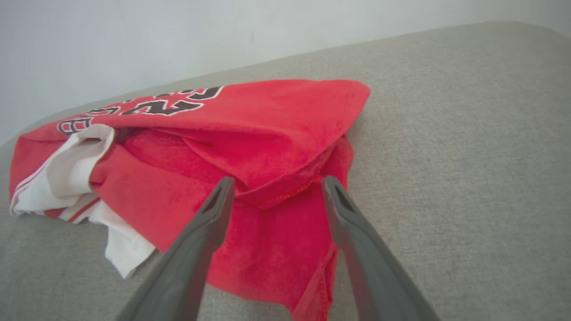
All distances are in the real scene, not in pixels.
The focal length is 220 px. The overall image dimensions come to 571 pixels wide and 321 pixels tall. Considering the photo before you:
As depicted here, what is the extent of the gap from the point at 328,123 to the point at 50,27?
750 mm

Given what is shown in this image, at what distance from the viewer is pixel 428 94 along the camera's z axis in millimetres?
220

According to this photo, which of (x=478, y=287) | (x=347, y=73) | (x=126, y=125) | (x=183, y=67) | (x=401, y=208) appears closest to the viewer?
(x=478, y=287)

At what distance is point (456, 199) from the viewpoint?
0.151m

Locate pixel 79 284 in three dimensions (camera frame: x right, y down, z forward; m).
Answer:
(-0.165, 0.084, 0.166)

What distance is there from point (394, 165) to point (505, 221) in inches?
3.05

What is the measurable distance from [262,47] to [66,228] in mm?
508

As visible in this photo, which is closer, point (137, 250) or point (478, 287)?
point (478, 287)

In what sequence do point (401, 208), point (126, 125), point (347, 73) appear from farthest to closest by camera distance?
point (347, 73), point (126, 125), point (401, 208)

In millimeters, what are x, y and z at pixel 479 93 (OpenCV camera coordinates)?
(190, -84, 210)

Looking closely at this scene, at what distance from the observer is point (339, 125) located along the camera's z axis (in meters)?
0.172

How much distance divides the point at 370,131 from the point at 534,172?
4.78 inches

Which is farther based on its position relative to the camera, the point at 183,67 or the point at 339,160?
the point at 183,67

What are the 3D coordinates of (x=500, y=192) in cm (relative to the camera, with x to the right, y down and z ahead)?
(14.9, 0.9, 14.8)

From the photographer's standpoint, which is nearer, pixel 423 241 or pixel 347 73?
pixel 423 241

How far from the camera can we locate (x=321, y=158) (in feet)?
0.508

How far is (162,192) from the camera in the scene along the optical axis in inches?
7.02

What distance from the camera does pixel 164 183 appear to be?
0.597 ft

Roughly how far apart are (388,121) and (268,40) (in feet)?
1.412

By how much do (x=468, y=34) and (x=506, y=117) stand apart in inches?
8.48

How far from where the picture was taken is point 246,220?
16.6 centimetres

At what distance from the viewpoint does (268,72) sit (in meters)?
0.333

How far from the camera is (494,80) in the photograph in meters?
0.220
